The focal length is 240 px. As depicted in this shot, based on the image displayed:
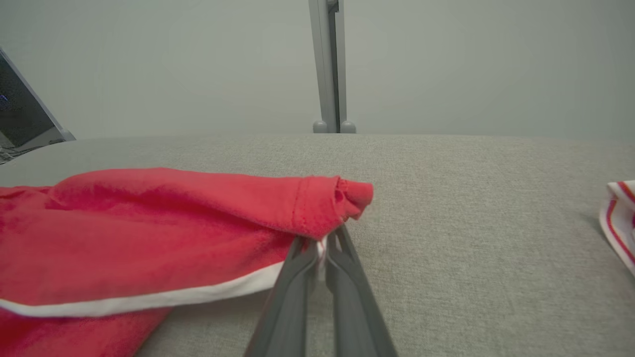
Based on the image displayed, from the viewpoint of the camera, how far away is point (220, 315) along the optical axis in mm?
142

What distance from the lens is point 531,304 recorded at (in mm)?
129

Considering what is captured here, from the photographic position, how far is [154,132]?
79.6 centimetres

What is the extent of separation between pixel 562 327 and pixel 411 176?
5.70 inches

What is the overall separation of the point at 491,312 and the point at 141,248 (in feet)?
0.63

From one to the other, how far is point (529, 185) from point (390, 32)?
16.85 inches

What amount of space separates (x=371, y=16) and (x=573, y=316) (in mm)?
549

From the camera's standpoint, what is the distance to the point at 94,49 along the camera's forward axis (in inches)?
25.01

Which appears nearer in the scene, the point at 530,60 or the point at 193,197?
the point at 193,197

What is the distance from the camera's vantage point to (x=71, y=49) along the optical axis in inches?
25.40

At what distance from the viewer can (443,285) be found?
142 mm

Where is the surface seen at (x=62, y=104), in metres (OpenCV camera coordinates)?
(-0.860, -0.318, 0.789)

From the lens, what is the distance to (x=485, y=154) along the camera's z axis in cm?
25.2

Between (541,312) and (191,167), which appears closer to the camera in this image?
(541,312)

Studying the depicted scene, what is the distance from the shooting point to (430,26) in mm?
461

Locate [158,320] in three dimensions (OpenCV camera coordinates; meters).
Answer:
(-0.087, 0.067, 0.132)

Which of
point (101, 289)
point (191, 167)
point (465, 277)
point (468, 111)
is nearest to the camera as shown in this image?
point (101, 289)

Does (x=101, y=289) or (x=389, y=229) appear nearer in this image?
(x=101, y=289)

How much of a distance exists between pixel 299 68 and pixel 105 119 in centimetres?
70.5

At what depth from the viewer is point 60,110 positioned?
31.84 inches

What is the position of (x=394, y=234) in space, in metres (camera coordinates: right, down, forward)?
(0.055, 0.026, 0.173)

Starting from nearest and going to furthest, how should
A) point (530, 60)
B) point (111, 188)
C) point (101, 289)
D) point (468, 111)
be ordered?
1. point (101, 289)
2. point (111, 188)
3. point (530, 60)
4. point (468, 111)

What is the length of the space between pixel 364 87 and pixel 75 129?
103.4 cm
